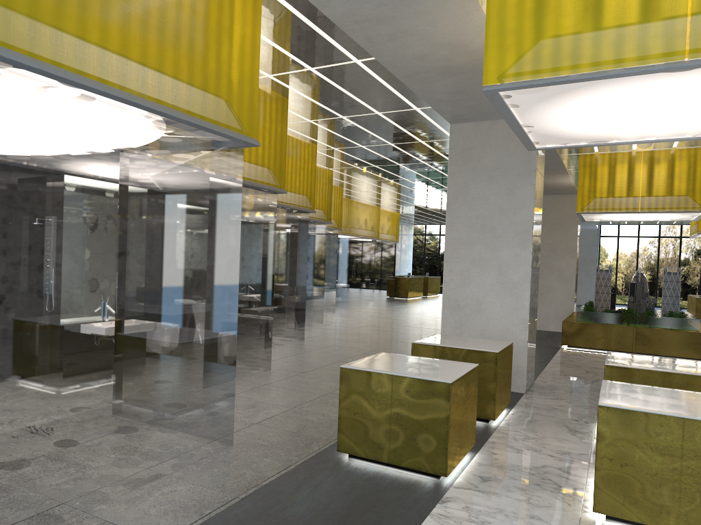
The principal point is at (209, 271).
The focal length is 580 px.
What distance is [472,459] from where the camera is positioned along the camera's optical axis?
290 inches

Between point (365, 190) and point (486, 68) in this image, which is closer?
point (486, 68)

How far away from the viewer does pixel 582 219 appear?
1923cm

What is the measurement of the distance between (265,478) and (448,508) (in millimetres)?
1858

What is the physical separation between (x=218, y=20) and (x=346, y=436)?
5.12 metres

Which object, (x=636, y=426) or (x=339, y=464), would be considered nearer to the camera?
(x=636, y=426)

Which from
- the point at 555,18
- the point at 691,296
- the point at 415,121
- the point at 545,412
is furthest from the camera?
the point at 691,296

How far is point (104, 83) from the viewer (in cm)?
525

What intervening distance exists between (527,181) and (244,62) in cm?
713

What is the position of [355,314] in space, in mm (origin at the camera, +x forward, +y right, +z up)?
(27268, 6858, -1997)

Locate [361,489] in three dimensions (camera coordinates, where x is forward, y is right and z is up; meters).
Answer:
(6.24, 1.62, -2.33)

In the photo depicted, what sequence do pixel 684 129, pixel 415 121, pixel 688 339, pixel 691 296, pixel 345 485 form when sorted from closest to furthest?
pixel 345 485, pixel 684 129, pixel 415 121, pixel 688 339, pixel 691 296

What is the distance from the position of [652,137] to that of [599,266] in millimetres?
14221

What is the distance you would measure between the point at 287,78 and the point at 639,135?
585cm

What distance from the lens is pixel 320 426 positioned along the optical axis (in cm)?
855

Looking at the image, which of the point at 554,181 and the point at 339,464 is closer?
the point at 339,464

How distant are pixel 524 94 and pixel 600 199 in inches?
557

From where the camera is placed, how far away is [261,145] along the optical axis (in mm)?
11796

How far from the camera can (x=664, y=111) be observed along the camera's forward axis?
6.19 meters

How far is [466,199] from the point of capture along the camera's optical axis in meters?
11.9

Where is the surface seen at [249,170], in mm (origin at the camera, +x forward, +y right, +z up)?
(11450, 810, 1979)

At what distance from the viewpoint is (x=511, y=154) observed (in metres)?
11.5

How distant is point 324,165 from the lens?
69.8 feet
